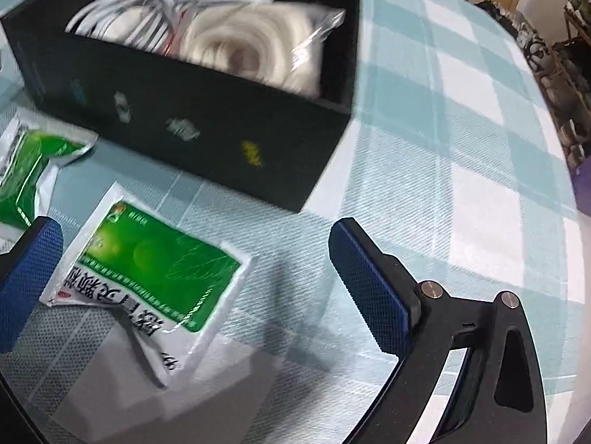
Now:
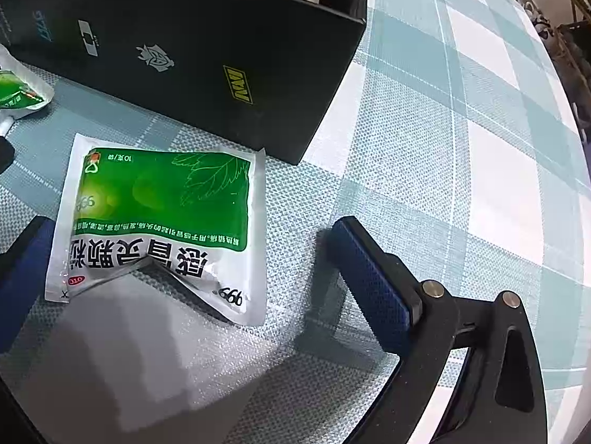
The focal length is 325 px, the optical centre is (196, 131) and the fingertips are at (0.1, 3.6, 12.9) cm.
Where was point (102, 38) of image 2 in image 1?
[134, 109]
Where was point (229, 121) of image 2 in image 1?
[244, 180]
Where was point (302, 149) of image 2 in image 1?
[302, 201]
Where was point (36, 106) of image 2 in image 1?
[76, 152]
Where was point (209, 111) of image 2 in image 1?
[227, 171]
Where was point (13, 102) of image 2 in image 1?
[59, 153]
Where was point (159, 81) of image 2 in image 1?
[185, 147]
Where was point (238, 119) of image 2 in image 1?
[251, 178]
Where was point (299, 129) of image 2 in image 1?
[300, 187]
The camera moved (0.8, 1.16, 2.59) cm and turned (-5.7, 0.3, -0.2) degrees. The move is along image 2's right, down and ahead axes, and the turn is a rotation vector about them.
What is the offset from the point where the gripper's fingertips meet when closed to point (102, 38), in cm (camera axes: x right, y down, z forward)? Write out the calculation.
Match in image 1: (134, 109)
Lens distortion: too large to triangulate
Depth ≈ 12.0 cm
Right of the camera ≈ -3.7 cm
Down from the camera ≈ -3.6 cm
From the fingertips = (right, down, depth) − fingertips = (-3.7, -3.6, 12.0) − (0.1, 3.6, 12.9) = (-3.8, -7.2, -0.9) cm
Between the fingers? no
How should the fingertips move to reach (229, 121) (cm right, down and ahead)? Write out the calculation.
Match in image 1: (244, 180)
Lens distortion: small
Without the rotation = (244, 180) rotated by (5.7, -0.3, 0.2) degrees = (242, 147)
Disparity in y = 147 − 121 = 26 px
Pixels from centre = 147 − 131 = 16 px
Depth = (focal length × move down − pixels from centre × move ahead) / disparity = (325 × 1.16 − 16 × 2.59) / 26 = (377 − 41.44) / 26 = 335.56 / 26 = 12.9 cm
Right of the camera = (x − centre x) × depth / focal length = (229 − 196) × 12.9 / 325 = 1.3 cm
Down from the camera = (y − centre y) × depth / focal length = (121 − 131) × 12.9 / 325 = -0.4 cm
From the fingertips = (right, down, depth) − fingertips = (1.3, -0.4, 12.9) − (0.1, 3.6, 12.9) = (1.2, -4.0, 0.0) cm
Between the fingers? no
